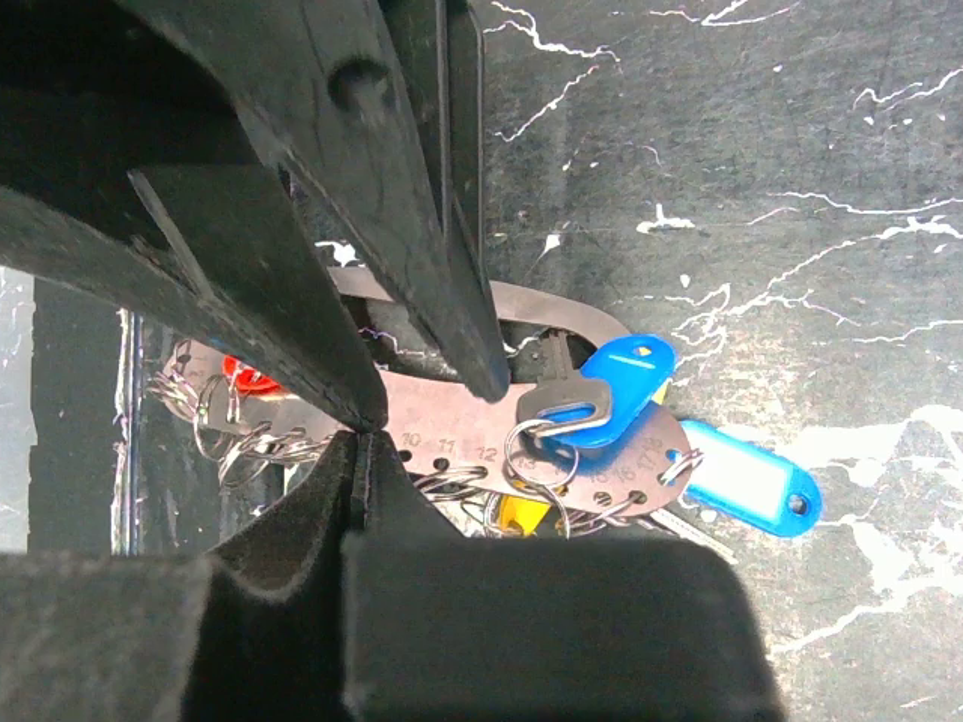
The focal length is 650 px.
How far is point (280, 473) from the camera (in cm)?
25.0
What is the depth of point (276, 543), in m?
0.08
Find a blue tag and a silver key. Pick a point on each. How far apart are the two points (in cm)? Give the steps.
Blue tag: pixel (745, 482), depth ≈ 18.3 cm
Silver key: pixel (568, 391), depth ≈ 16.8 cm
Difference in the image plane ≈ 6.0 cm
Depth difference = 18.3 - 16.8 = 1.5 cm
Total distance = √(difference in the image plane² + depth difference²) = √(6.0² + 1.5²) = 6.2 cm
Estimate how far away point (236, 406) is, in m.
0.19
